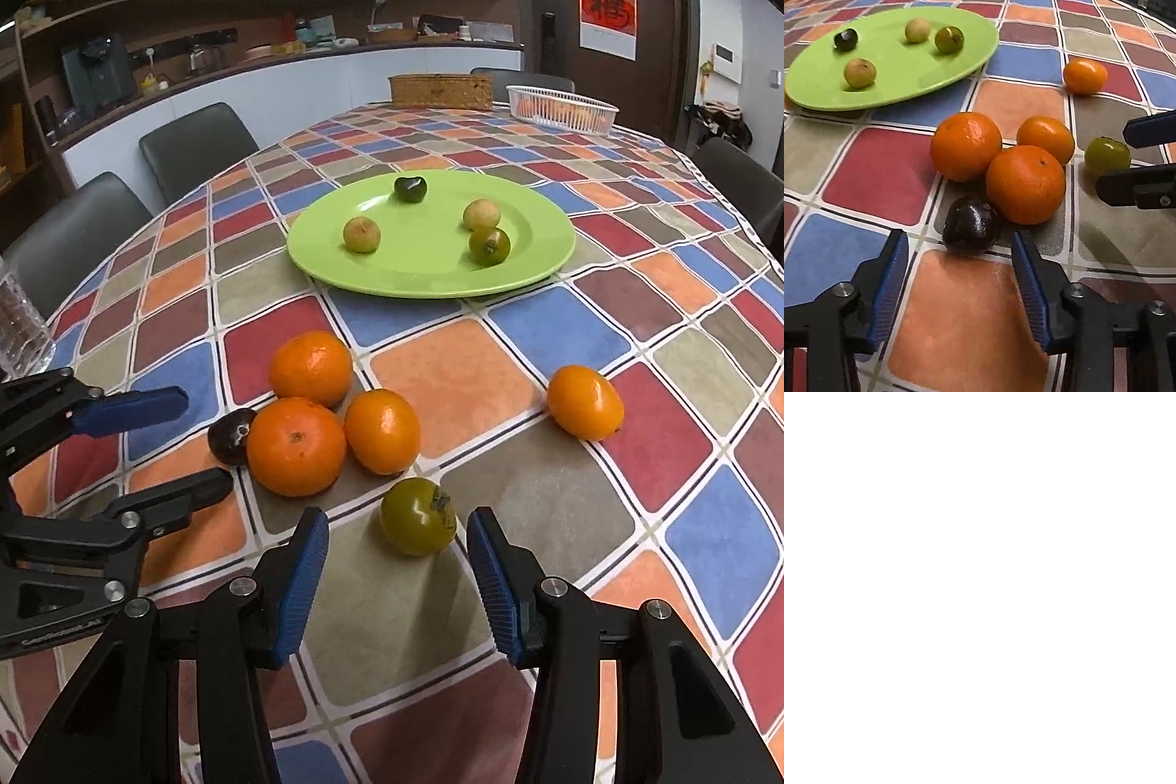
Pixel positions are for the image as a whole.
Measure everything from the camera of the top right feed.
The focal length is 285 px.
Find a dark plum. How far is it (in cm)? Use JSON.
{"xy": [971, 225], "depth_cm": 12.5}
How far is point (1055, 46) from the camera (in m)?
0.28
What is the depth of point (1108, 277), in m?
0.12
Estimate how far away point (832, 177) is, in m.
0.17
